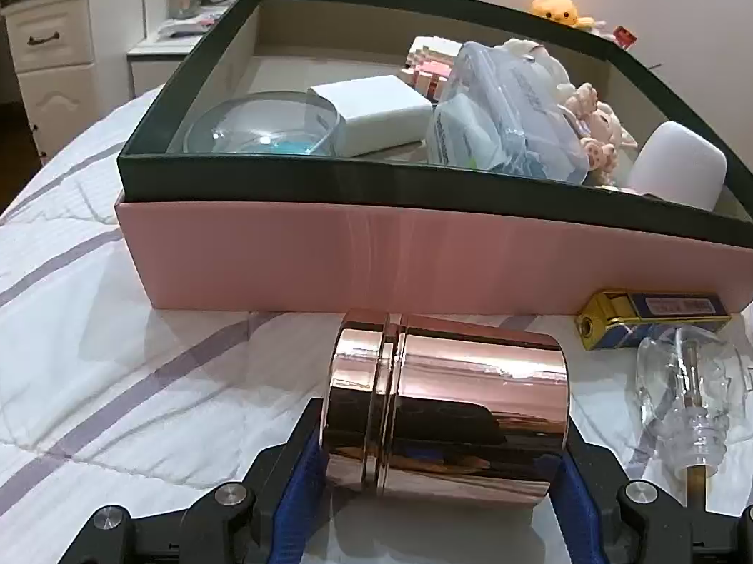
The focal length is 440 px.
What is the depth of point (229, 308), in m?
0.132
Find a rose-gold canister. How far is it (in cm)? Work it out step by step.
Pixel: (431, 406)
Endpoints: (325, 397), (567, 423)
Size in pixels = √((567 - 325)² + (423 - 397)²) = 243 px
Actual size ≈ 5.2 cm
Distance from the camera = focal length · actual size / size in pixels = 440 · 5.2 / 243 = 9.4 cm
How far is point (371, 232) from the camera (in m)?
0.119
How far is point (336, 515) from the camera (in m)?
0.101
